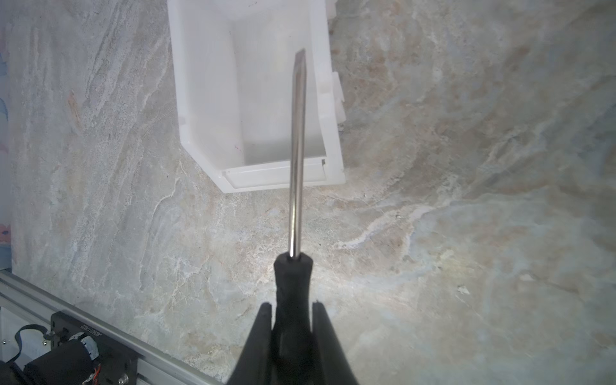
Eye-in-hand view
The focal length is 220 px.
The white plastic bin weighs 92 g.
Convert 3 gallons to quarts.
3 gallons is 12 quarts.

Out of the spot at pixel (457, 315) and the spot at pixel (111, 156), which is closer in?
the spot at pixel (457, 315)

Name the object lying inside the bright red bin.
The bin is white, and it looks empty.

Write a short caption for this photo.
Gripper holding a screwdriver near a bin

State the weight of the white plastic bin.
The white plastic bin weighs 92 g.

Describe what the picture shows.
A dark gripper holds a black-handled screwdriver above a marbled surface, with an empty white plastic bin behind it and a metal rail at the lower left.

